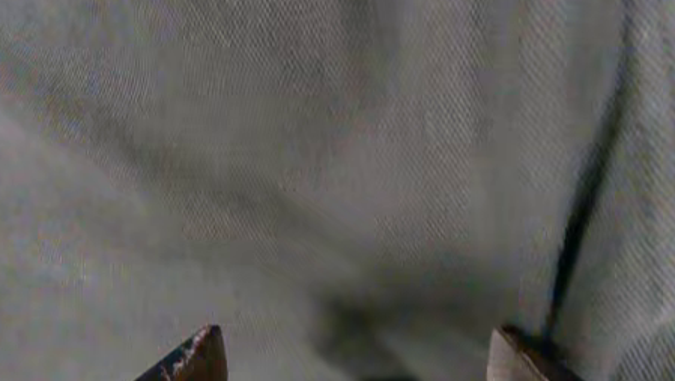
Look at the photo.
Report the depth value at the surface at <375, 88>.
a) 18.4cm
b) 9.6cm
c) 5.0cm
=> b) 9.6cm
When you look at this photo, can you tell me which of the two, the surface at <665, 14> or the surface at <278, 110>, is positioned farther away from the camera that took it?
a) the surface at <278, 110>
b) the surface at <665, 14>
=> a) the surface at <278, 110>
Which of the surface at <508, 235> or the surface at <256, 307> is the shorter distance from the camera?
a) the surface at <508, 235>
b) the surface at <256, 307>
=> a) the surface at <508, 235>
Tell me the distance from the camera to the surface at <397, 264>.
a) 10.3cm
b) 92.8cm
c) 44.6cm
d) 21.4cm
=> a) 10.3cm
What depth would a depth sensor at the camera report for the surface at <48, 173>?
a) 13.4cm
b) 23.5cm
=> a) 13.4cm
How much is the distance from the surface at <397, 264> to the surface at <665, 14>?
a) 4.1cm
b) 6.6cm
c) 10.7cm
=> b) 6.6cm
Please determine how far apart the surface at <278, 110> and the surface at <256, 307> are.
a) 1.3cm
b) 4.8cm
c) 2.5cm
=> b) 4.8cm
